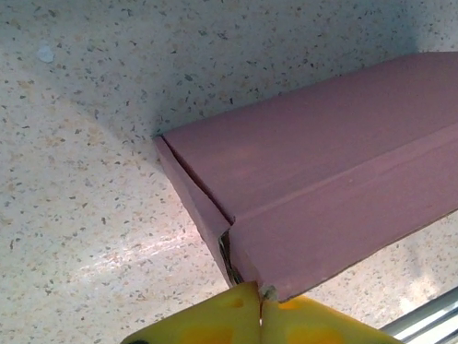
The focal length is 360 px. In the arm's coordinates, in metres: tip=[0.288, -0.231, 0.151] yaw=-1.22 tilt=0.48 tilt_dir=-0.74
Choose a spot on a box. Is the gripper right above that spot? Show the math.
Box: pixel (296, 183)
Going straight down, the gripper lands at: (236, 272)
Error right in the image ≈ 0.023 m
Error up in the image ≈ 0.023 m
Image right, in the arm's axes = (cos(yaw), sin(yaw)) = (cos(-1.22), sin(-1.22)) = (0.344, -0.939)
Image up, in the arm's axes = (-sin(yaw), cos(yaw)) = (0.939, 0.344)
Move = error right × image right + error up × image up = 0.023 × (0.344, -0.939) + 0.023 × (0.939, 0.344) = (0.030, -0.014) m
Goal = tip + move = (0.288, -0.231) + (0.030, -0.014) = (0.318, -0.245) m
Length of the move = √(0.030² + (-0.014)²) = 0.033 m
Lined up (within 0.02 m)? 0.033 ≥ 0.02, so no
